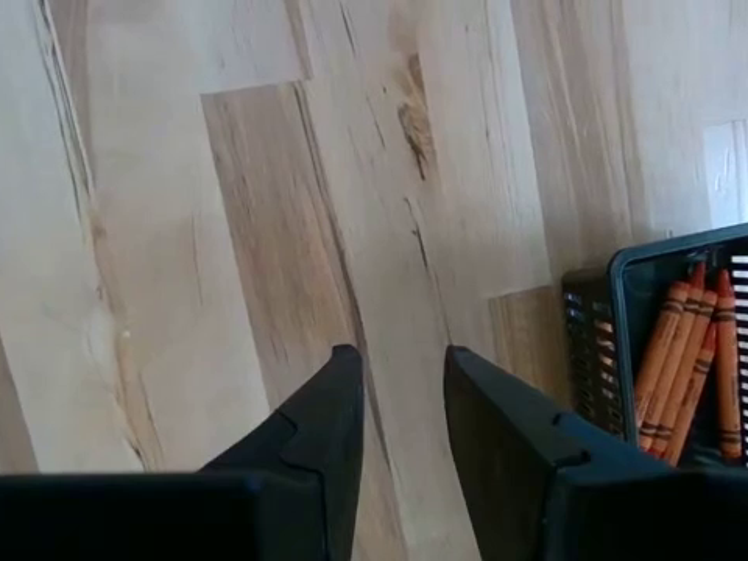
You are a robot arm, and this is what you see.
[request] What lateral offset separates the black bin seen at [705, 351] from the gripper's fingertips?
[reply] right: 0.149 m
[request] Along the approach direction, how far is the black bin seen at [705, 351] past the fingertips?
[reply] approximately 0.113 m
